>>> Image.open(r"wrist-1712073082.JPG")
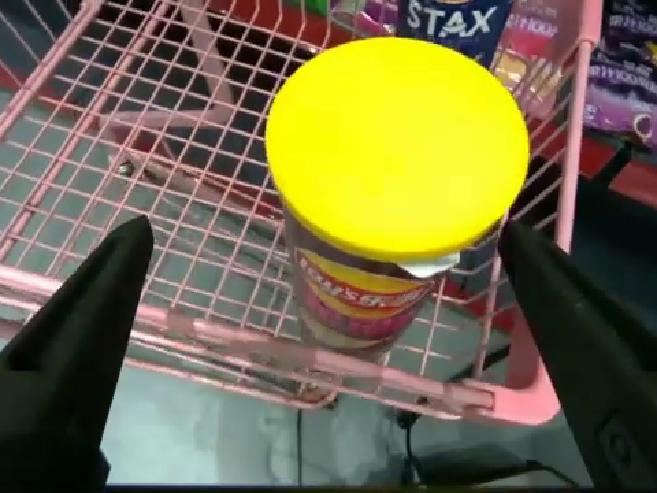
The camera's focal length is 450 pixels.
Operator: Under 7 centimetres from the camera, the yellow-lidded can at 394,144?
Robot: No
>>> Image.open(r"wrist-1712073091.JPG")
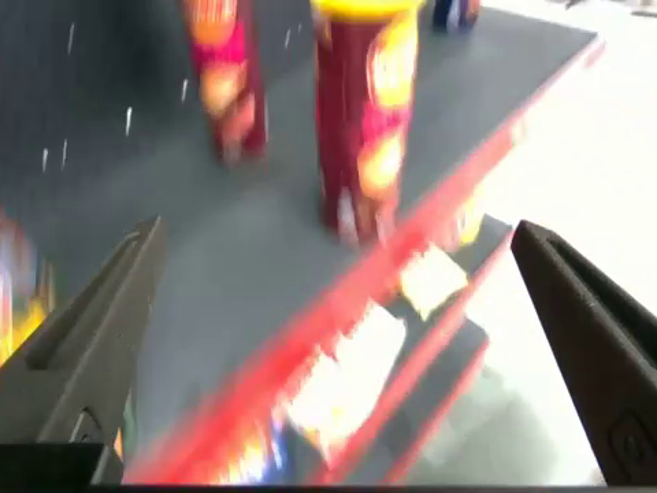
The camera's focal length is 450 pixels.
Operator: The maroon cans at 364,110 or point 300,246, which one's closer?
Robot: The maroon cans at 364,110
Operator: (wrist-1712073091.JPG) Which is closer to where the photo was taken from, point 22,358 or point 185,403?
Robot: Point 22,358
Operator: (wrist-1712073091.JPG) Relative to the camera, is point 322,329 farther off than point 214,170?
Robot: No
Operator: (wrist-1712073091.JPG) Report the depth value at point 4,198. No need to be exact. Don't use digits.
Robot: Forty-three centimetres
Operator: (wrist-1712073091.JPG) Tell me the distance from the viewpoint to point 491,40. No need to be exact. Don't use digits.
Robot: Sixty-six centimetres
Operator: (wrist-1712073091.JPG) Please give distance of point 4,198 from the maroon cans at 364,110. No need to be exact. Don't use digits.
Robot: Thirty-seven centimetres
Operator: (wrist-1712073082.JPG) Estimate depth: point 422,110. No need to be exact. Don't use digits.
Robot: Thirteen centimetres
